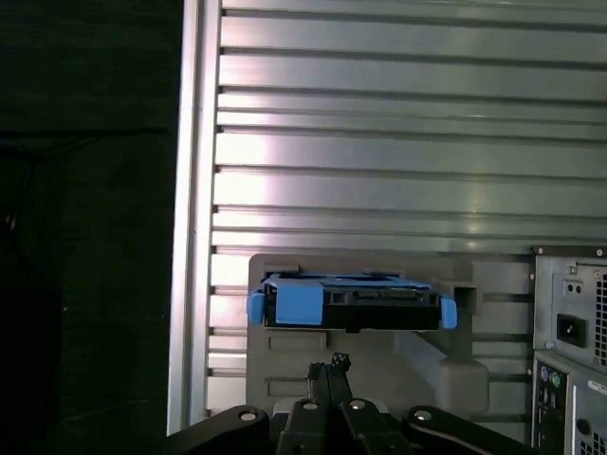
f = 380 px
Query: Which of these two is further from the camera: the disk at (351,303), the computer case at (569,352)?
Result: Of the disk at (351,303) and the computer case at (569,352), the one sitting further away is the computer case.
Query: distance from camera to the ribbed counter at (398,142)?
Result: The range from the camera to the ribbed counter at (398,142) is 37.0 cm.
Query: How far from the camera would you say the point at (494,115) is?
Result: The point at (494,115) sits 37.3 cm from the camera.
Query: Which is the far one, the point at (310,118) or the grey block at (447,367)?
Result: Of the point at (310,118) and the grey block at (447,367), the more distant from the viewpoint is the point at (310,118).
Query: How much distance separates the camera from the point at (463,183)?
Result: Relative to the camera, the point at (463,183) sits at a depth of 37.0 cm.
